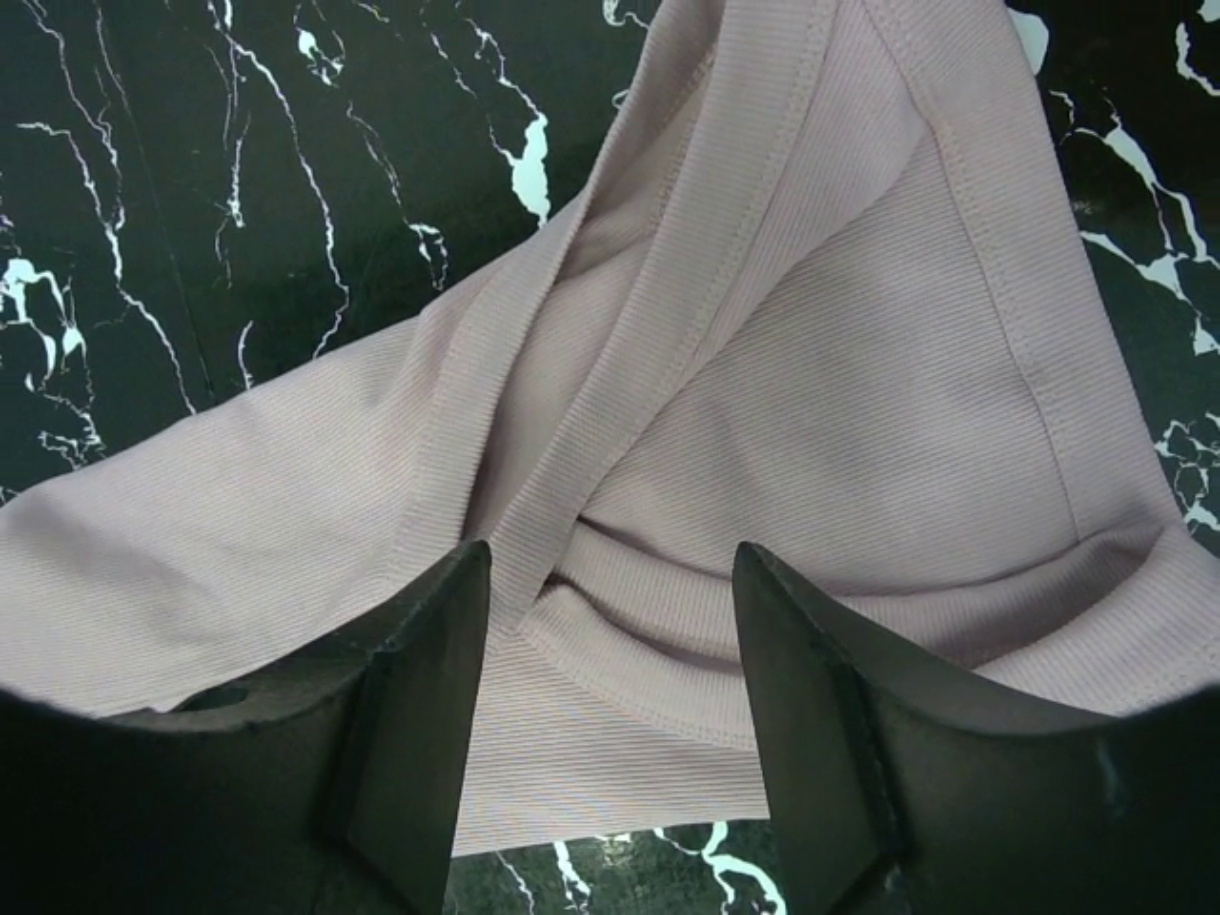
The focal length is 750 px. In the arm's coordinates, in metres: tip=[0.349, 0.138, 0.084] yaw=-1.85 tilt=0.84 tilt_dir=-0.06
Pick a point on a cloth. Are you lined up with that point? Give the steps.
Cloth: pixel (807, 332)
Spot straight below the gripper: (669, 519)
Gap right in the picture ~ 0.039 m
Gap up in the picture ~ 0.053 m
Picture right, in the arm's axes = (cos(yaw), sin(yaw)) = (cos(-1.85), sin(-1.85)) = (-0.276, -0.961)
Picture up, in the arm's axes = (-sin(yaw), cos(yaw)) = (0.961, -0.276)
Move = gap right * picture right + gap up * picture up = 0.039 * (-0.276, -0.961) + 0.053 * (0.961, -0.276) = (0.040, -0.052) m
Goal = tip + move = (0.349, 0.138) + (0.040, -0.052) = (0.389, 0.086) m
Length of the move = sqrt(0.040**2 + (-0.052)**2) = 0.066 m
Lined up (within 0.02 m)? 0.066 >= 0.02, so no
